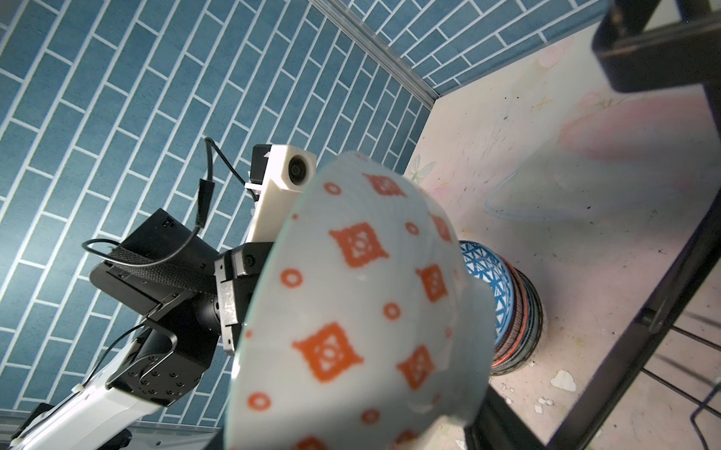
So is point (605, 384) further from the camera than 400mm, would you say? (Y/N)
N.
distance camera point (595, 324)
Around 250mm.
Which is closer to where the photo was taken from, point (156, 179) or point (392, 225)?
Point (392, 225).
i need the depth for point (493, 88)
Around 522mm.
What's the camera's distance to point (500, 313)?
Around 216mm.
What is the depth value of point (564, 295)?
Around 281mm.
I'm wondering how far point (392, 225) is from point (500, 313).
Around 197mm.
